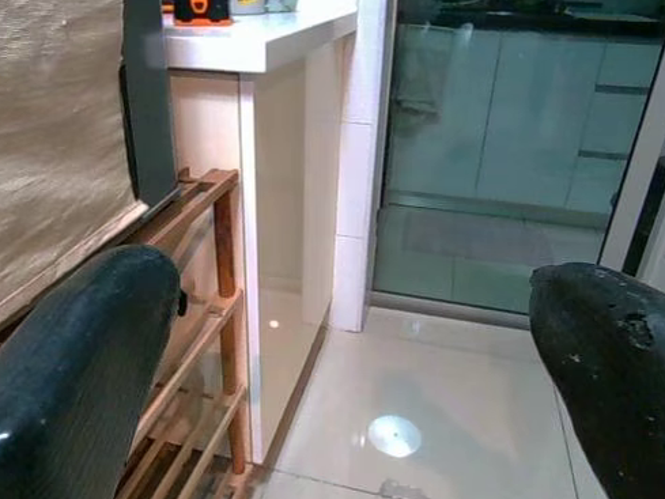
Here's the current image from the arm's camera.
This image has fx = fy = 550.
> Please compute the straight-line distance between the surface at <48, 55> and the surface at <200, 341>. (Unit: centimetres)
Roughly 40.8 centimetres in a straight line.
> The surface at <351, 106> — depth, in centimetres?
That's 111.1 centimetres.
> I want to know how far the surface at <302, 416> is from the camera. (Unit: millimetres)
The camera is 1082 millimetres from the surface at <302, 416>.
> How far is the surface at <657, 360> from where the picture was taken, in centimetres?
Maybe 7.0 centimetres.
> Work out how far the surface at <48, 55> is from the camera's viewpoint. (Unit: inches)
The camera is 14.0 inches from the surface at <48, 55>.
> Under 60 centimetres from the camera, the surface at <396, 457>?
No.
